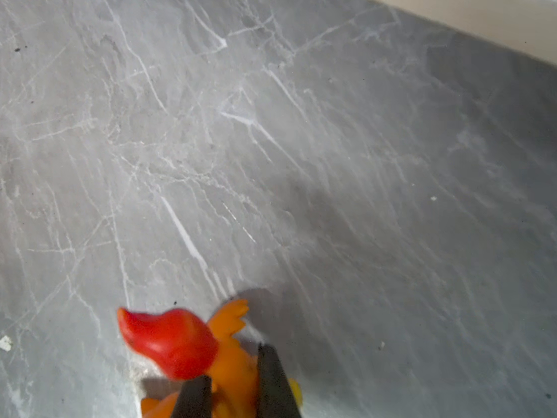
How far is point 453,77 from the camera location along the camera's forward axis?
13.3 centimetres

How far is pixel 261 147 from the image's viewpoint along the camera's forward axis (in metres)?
0.135

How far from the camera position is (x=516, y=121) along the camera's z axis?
13.2 cm

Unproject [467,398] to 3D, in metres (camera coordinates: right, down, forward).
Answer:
(0.062, 0.059, 0.131)

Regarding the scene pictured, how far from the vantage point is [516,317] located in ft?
0.428

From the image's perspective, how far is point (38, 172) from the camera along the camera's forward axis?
0.139 meters

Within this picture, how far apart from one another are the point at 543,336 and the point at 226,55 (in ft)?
0.485

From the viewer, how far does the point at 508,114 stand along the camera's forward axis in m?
0.132

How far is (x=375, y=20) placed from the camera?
0.134 m

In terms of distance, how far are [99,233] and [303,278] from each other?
0.086m

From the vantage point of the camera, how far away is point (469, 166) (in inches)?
5.19

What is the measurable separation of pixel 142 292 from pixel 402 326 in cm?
9.9

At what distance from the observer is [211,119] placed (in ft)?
0.447

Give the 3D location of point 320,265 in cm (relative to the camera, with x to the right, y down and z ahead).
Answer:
(1.5, 1.9, 13.3)

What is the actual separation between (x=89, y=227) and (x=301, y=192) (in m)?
0.091

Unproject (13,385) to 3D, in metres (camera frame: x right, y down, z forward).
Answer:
(-0.112, 0.070, 0.138)

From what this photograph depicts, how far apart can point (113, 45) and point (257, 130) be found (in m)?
0.077

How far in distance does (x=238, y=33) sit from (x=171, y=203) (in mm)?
73
